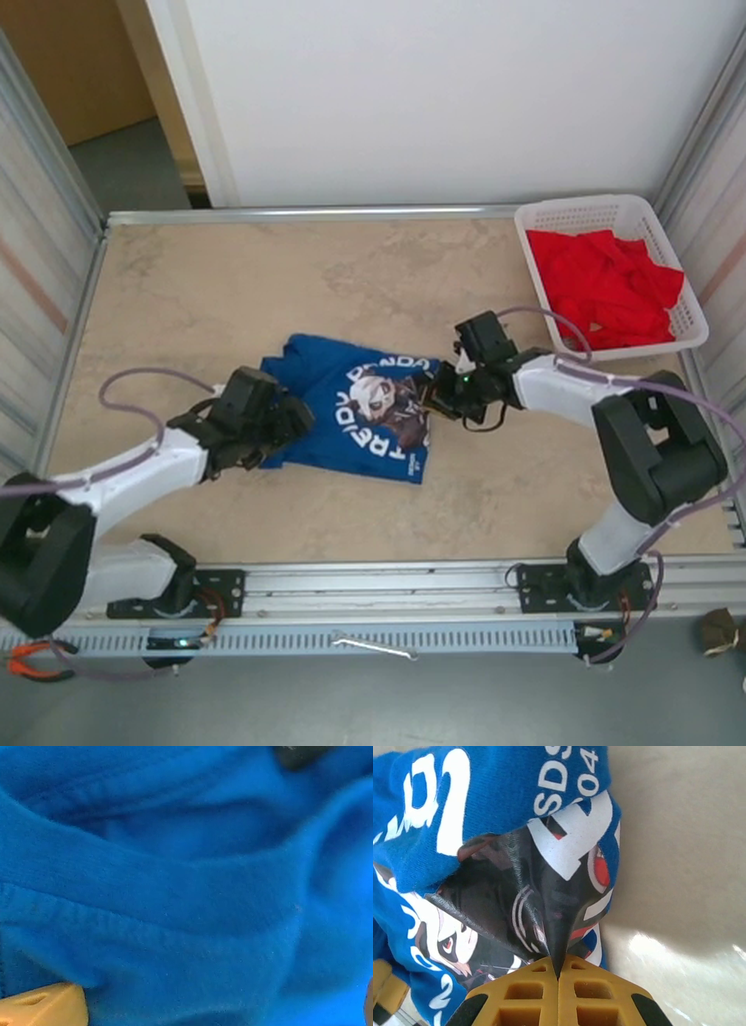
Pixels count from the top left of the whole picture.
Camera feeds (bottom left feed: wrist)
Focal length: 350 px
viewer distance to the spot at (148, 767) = 3.7 inches
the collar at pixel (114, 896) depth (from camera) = 3.5 inches
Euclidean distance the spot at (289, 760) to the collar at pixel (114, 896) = 2.6 inches
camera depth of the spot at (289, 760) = 4.1 inches
